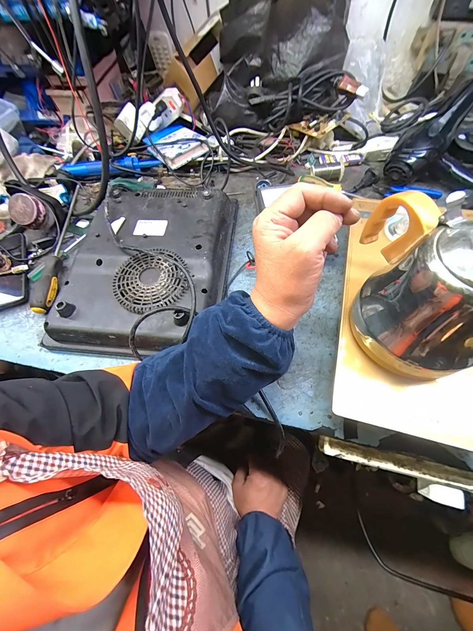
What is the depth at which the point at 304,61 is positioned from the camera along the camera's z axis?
0.487 meters

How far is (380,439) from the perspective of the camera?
0.317 meters

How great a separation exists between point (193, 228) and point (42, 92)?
53.3cm

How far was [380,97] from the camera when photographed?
0.554m

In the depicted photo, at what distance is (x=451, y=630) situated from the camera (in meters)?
0.783

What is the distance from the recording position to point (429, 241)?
227 mm

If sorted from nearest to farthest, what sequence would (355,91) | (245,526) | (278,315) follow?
(278,315)
(245,526)
(355,91)

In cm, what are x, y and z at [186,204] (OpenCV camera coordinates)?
(-9.4, -20.9, 46.9)

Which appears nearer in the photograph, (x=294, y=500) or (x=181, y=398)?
(x=181, y=398)

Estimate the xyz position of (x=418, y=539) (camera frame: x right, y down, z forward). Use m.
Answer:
(0.647, 0.795, 0.883)

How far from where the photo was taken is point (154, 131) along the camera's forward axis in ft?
1.933

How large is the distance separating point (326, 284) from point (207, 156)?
39.6 centimetres

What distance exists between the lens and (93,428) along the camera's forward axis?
25.4 cm

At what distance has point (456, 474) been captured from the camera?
317mm

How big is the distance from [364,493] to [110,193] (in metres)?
1.246

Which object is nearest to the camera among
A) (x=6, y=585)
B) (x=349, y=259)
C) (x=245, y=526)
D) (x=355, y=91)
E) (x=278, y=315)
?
(x=6, y=585)

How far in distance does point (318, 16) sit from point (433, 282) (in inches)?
21.35

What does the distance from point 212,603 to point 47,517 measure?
15.9cm

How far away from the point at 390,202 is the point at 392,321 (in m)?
0.133

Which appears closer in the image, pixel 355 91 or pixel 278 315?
pixel 278 315

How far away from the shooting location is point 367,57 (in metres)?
0.510

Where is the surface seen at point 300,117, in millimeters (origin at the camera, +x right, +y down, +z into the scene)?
(141, -437, 548)

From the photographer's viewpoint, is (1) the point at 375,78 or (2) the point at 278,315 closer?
(2) the point at 278,315
